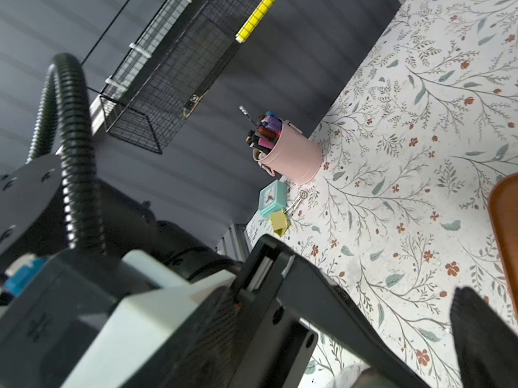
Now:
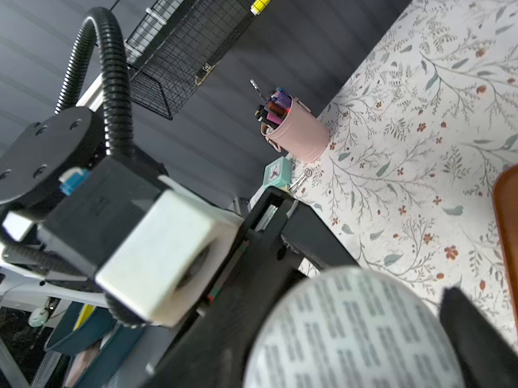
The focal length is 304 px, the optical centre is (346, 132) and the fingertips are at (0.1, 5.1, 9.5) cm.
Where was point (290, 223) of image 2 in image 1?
[286, 283]
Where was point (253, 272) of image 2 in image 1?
[246, 343]
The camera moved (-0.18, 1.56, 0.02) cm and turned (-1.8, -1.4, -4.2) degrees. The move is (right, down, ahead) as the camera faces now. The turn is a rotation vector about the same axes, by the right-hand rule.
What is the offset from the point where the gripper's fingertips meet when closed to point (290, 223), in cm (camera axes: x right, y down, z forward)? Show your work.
Match in image 1: (286, 283)
Lens distortion: small, but non-square pixels can throw off triangulation
Depth ~ 16.3 cm
Right of the camera ~ -3.0 cm
Down from the camera ~ 4.5 cm
From the fingertips = (right, down, depth) - fingertips = (-3.0, 4.5, 16.3) - (0.1, 5.1, 9.5) = (-3.1, -0.6, 6.8) cm
Between the fingers? no
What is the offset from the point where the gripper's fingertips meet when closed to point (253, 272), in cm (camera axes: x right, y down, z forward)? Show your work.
Match in image 1: (246, 343)
Lens distortion: small, but non-square pixels can throw off triangulation
Depth ~ 15.2 cm
Right of the camera ~ -4.6 cm
Down from the camera ~ 6.5 cm
From the fingertips = (right, down, depth) - fingertips = (-4.6, 6.5, 15.2) - (0.1, 5.1, 9.5) = (-4.7, 1.4, 5.7) cm
Between the fingers? no
